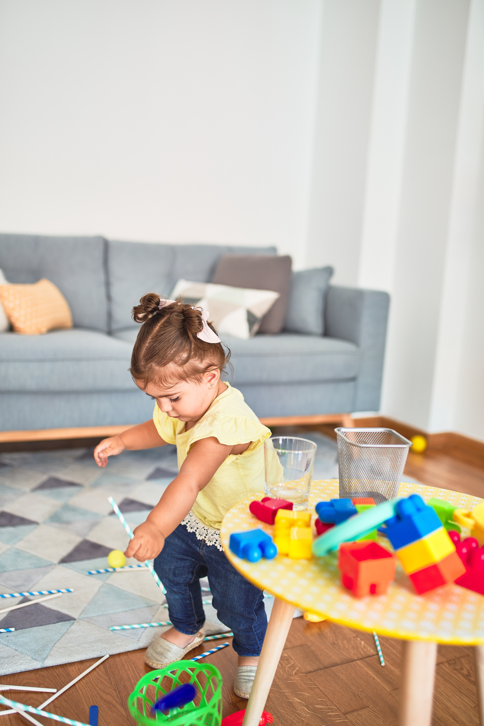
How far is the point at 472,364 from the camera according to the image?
96.9 inches

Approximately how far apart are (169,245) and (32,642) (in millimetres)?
1850

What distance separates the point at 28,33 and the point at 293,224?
1.55 metres

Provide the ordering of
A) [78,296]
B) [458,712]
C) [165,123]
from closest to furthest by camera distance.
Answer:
[458,712] < [78,296] < [165,123]

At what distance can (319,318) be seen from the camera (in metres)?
2.49

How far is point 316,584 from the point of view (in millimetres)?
578

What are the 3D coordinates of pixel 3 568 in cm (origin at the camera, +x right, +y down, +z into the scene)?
(-55, 47, 132)

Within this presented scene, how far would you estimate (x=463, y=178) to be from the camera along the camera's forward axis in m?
2.39

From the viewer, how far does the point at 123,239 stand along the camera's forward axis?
2.82 meters

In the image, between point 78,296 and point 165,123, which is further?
point 165,123

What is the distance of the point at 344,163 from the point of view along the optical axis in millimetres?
2859

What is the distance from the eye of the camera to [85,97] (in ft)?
8.68

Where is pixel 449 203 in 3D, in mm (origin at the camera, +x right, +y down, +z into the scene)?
(864, -663, 2398)

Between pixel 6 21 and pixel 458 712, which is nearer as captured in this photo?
pixel 458 712

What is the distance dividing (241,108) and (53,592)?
2.54 metres

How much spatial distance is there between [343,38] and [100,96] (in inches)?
48.7

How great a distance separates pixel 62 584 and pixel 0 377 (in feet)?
2.48

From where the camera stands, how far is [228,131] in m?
2.96

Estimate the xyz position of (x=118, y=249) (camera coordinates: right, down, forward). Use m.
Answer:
(-0.53, -0.49, 2.47)

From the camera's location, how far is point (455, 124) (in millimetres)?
2354

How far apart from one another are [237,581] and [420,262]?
198 cm

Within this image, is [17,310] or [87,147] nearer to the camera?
[17,310]

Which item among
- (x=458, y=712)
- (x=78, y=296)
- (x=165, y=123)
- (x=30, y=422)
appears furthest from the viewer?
(x=165, y=123)
